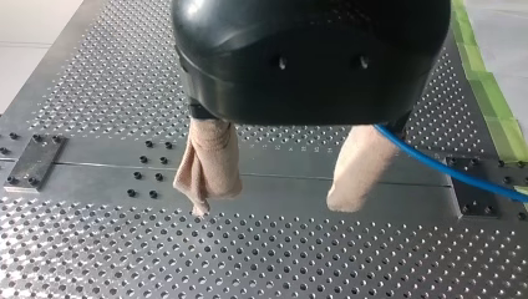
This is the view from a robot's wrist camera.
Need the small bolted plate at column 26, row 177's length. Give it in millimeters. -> 97 millimeters
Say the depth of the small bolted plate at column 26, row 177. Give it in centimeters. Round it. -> 53 centimeters
